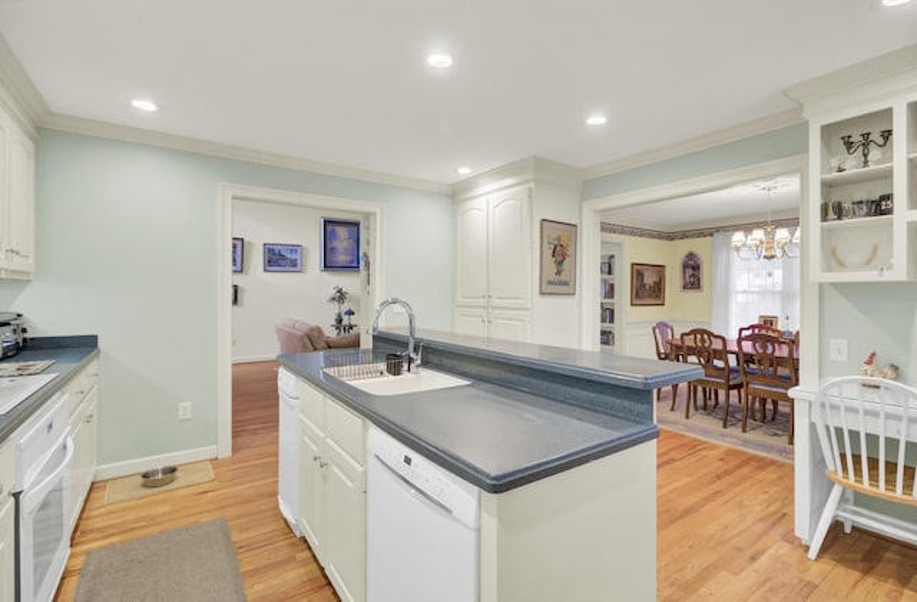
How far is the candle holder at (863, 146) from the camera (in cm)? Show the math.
Opposite edges: (840, 140), (893, 132)
Actual size ≈ 28.6 cm
Size in the image = √((893 - 840)² + (140 - 132)²) = 54 px
Focal length ≈ 440 px
Depth = focal length × actual size / size in the image = 440 × 28.6 / 54 = 233.0 cm
